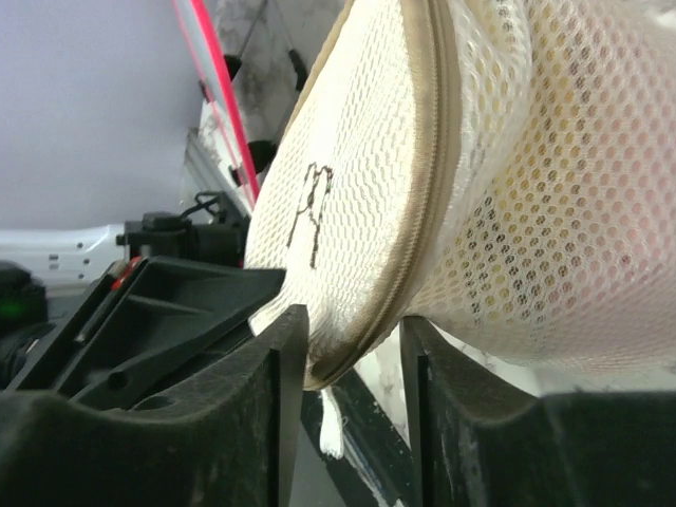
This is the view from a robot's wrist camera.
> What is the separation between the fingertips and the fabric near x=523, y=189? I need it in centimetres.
About 6.5 centimetres from the fabric near x=523, y=189.
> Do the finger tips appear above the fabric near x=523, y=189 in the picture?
No.
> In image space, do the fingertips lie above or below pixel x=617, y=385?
In the shot, the fingertips are above pixel x=617, y=385.
